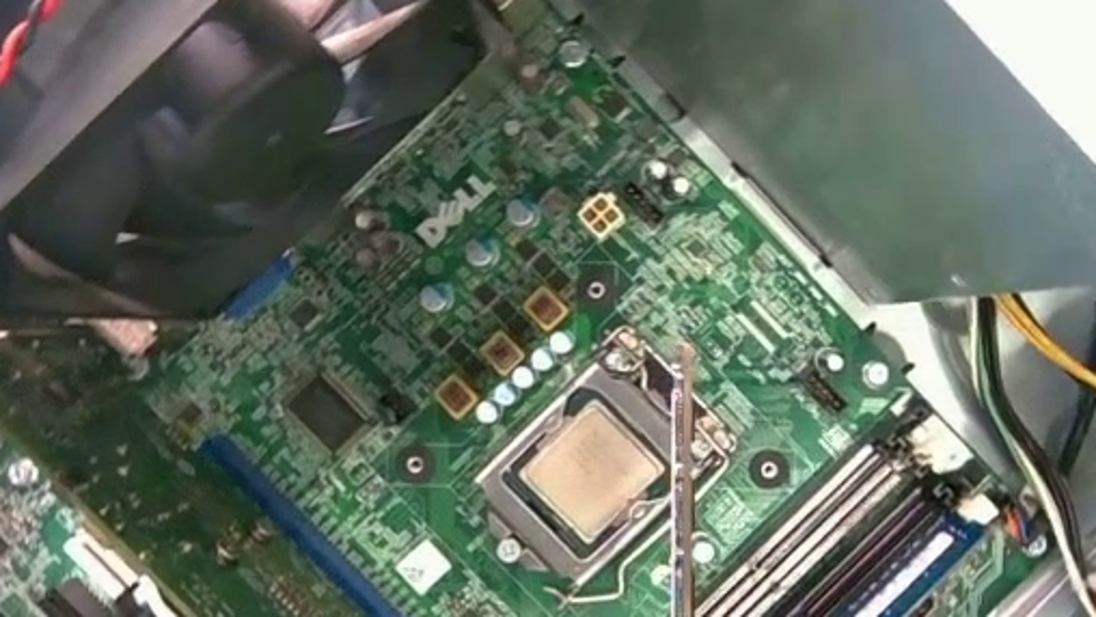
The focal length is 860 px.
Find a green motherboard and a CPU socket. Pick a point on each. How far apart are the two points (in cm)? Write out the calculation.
Green motherboard: pixel (439, 389), depth ≈ 24.9 cm
CPU socket: pixel (577, 486), depth ≈ 25.3 cm
Difference in the image plane ≈ 4.9 cm
Depth difference = 25.3 - 24.9 = 0.4 cm
Straight-line distance = √(difference in the image plane² + depth difference²) = √(4.9² + 0.4²) = 4.9 cm
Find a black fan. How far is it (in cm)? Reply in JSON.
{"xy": [223, 78], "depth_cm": 13.9}
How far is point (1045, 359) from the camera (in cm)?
27.3
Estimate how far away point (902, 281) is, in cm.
22.5
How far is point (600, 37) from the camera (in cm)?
26.2
